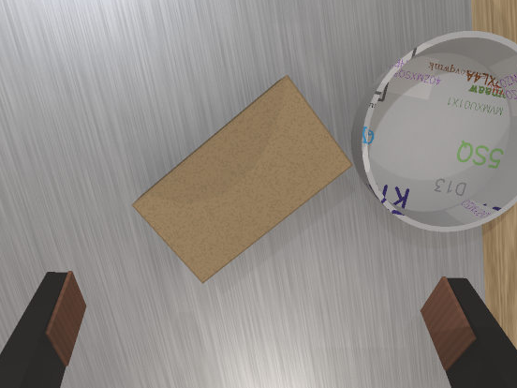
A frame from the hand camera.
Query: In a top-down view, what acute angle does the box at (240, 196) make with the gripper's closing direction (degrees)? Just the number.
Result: 40
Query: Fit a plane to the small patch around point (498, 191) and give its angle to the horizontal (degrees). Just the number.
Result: 81
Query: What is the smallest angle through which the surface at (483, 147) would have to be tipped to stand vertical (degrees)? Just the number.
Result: 90
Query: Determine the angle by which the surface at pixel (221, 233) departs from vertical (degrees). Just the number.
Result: 90
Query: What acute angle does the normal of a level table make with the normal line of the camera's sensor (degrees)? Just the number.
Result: 12
